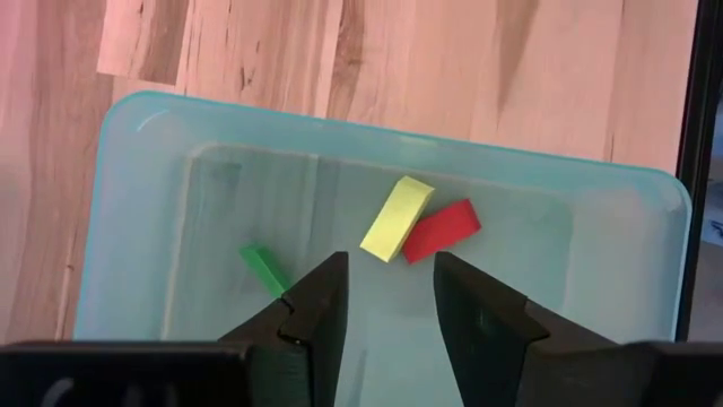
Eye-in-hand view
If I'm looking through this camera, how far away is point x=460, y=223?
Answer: I'd say 21.8 cm.
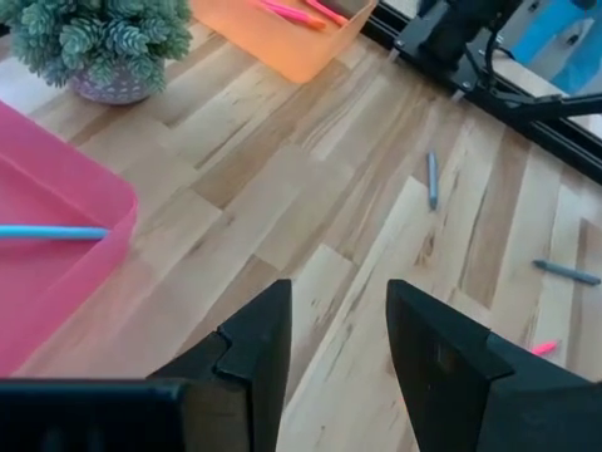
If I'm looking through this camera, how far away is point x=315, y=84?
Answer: I'd say 49.8 cm.
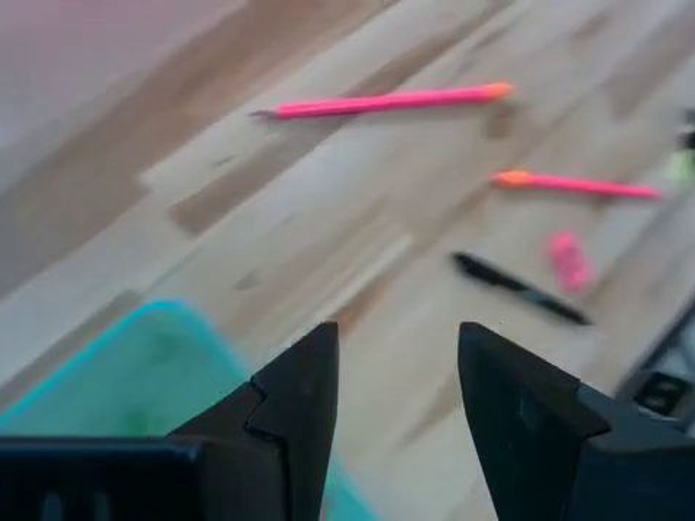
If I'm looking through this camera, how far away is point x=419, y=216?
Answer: I'd say 31.9 cm.
